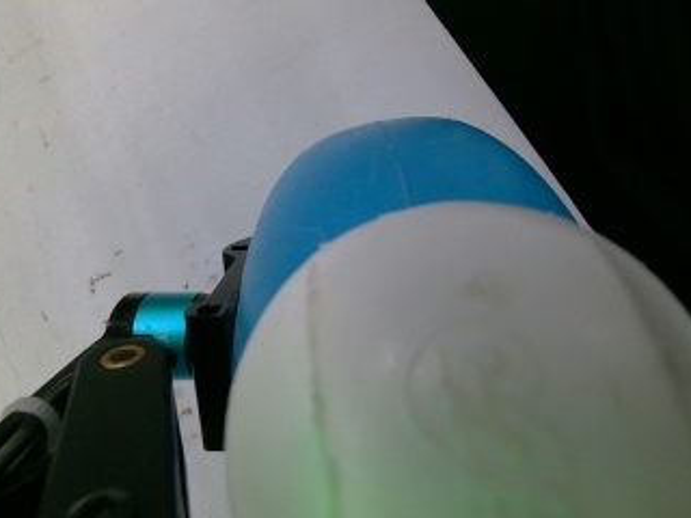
Question: Need to know if the spot at (409, 357) is further from the camera than the spot at (113, 134). Yes or no?
Answer: No

Question: Find which of the spot at (160, 387) and the spot at (484, 59) lies farther from the camera. Reply in plain English.
Answer: That would be the spot at (484, 59).

Question: Please determine how far apart the spot at (113, 134) and the spot at (16, 285) are. Give it in centimetres. Reply in plain English.
Answer: It's about 10.3cm.

Question: Let me know the depth of the spot at (197, 72). Give it in centimetres. Reply in plain English.
Answer: I'd estimate 29.4cm.

